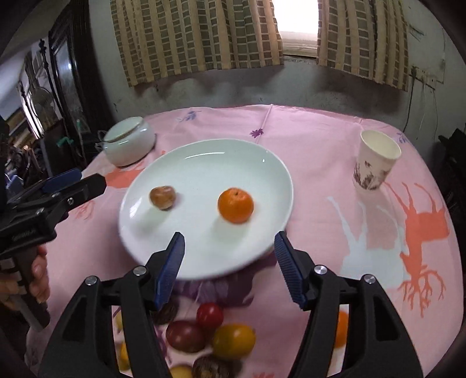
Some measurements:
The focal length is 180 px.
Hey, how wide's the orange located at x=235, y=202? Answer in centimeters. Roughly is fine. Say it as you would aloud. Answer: Four centimetres
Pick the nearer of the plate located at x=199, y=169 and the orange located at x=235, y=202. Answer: The orange
